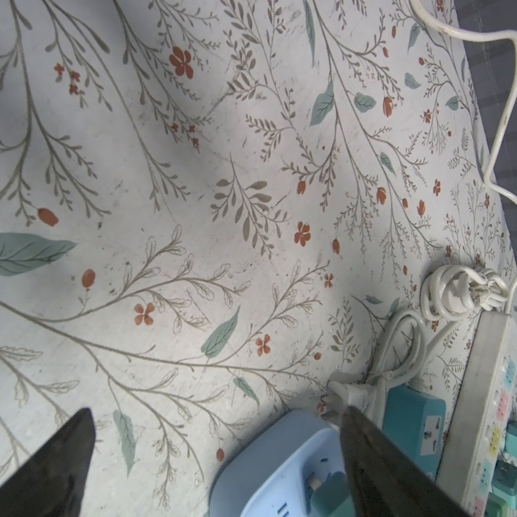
1. In a depth map where nearer surfaces are rendered brighter, which of the socket block seen at <415, 429> or the plug seen at <331, 492> would appear darker?
The socket block.
2. If the gripper always grabs whichever remaining object is closest to the camera, would it grab the plug seen at <331, 492> later than the socket block seen at <415, 429>?
No.
3. Would the socket block seen at <415, 429> mostly fit inside a crop of the image's left half?
No.
4. If a push sent the socket block seen at <415, 429> sliding away from the plug seen at <331, 492>, which direction would it head from the camera's viewpoint, left or right?
Right.
